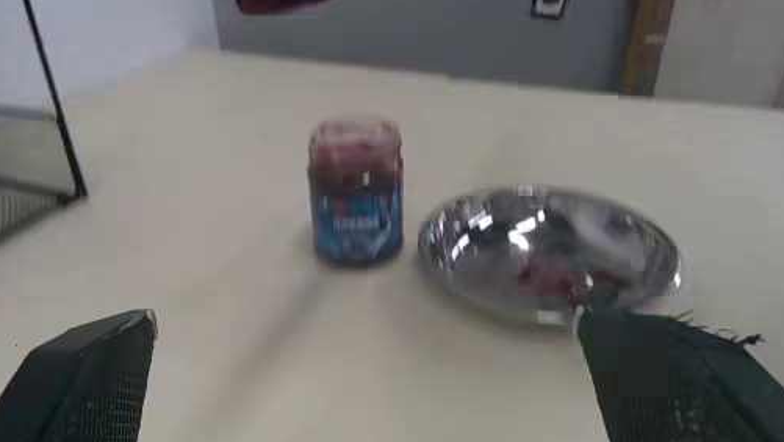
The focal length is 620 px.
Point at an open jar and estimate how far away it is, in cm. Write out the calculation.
Pixel: (357, 192)
Opposite edges: (355, 118), (355, 267)
Span in pixels = 267 − 118 = 149 px
True span ≈ 8.7 cm
Distance = focal length × true span ÷ span in pixels = 620 × 8.7 ÷ 149 = 36.2 cm
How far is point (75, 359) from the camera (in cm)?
7.4
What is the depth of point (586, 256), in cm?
35.6
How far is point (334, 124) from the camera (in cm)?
36.0
